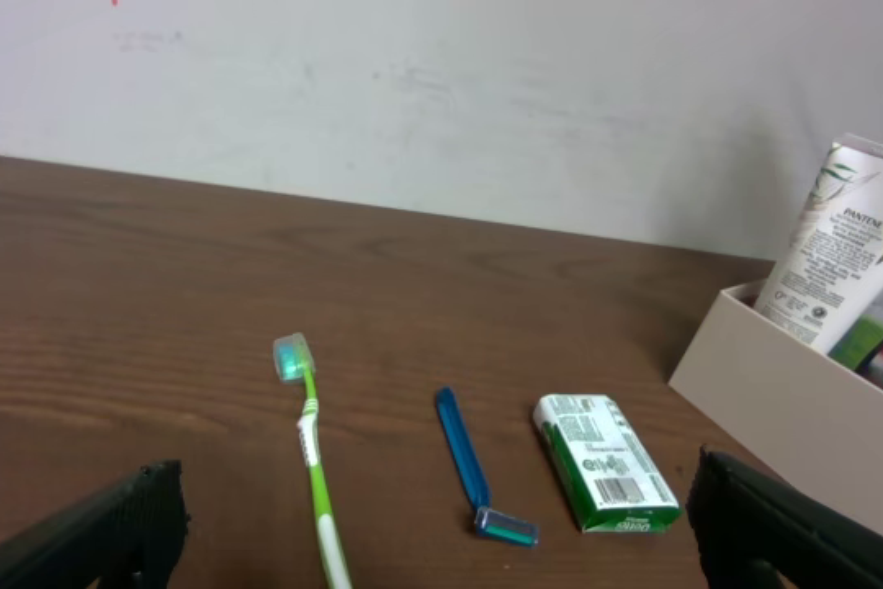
Q1. Which word wrongly describes where the green toothbrush at (295, 362) is relative to the tube at (872, 220), right or left?
1) right 2) left
A1. 1)

Q2. If objects in the photo were listed from top to bottom, which of the tube at (872, 220) or the green toothbrush at (295, 362) would come later?
1) the green toothbrush 2) the tube
A2. 1)

Q3. Would a line sliding down from the top of the photo reach the green toothbrush at (295, 362) before the tube at (872, 220)?
1) yes 2) no
A3. 2)

Q4. If the green toothbrush at (295, 362) were shoved straight toward the tube at (872, 220), which way would it slide in the camera's view, right or left?
1) left 2) right
A4. 2)

